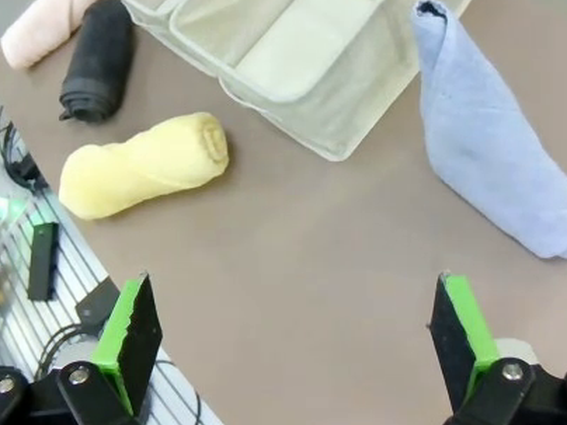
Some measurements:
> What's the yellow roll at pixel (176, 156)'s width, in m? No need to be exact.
~0.08 m
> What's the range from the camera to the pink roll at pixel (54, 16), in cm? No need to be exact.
~82 cm
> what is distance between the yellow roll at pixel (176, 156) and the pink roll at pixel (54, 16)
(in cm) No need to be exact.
~45 cm
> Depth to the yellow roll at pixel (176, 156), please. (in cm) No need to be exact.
~57 cm
